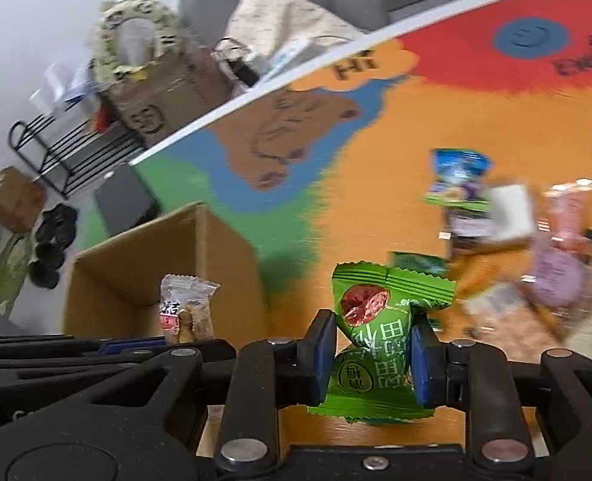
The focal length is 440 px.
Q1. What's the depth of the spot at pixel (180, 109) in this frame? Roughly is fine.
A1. 1.85 meters

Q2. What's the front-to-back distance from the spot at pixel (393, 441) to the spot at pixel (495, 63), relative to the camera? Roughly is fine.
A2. 0.15 meters

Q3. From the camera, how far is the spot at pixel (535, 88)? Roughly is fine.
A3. 0.39 meters

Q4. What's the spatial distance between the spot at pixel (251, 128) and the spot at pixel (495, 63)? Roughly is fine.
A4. 0.31 meters

